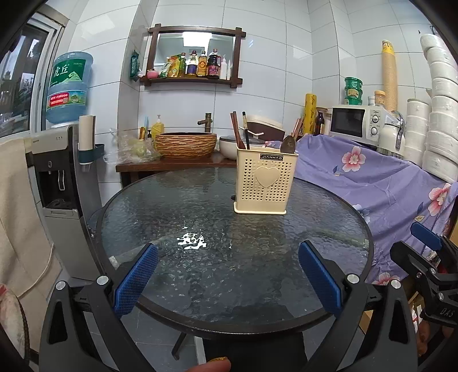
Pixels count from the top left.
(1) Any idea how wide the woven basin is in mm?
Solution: 147 mm
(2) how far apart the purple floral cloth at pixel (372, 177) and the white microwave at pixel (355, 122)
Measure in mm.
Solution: 438 mm
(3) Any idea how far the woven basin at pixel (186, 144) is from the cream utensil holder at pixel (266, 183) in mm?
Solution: 632 mm
